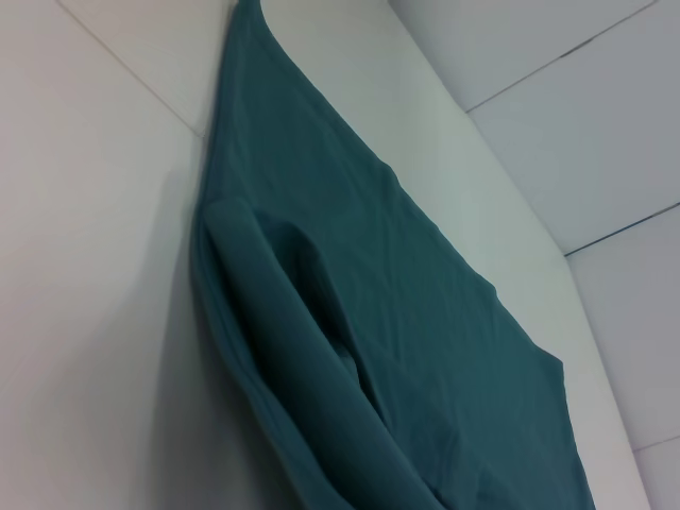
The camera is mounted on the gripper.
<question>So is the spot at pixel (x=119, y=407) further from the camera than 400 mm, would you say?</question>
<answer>No</answer>
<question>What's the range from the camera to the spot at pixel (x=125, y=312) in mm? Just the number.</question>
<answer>236</answer>
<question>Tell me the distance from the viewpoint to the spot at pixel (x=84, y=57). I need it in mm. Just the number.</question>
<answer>281</answer>
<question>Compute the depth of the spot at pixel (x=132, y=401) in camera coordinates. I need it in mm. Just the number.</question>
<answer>221</answer>
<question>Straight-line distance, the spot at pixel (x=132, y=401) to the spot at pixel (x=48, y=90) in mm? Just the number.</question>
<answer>125</answer>
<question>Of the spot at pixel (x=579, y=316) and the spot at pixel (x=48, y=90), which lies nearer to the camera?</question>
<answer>spot at pixel (x=48, y=90)</answer>
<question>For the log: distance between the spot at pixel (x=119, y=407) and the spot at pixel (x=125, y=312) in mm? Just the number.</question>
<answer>36</answer>
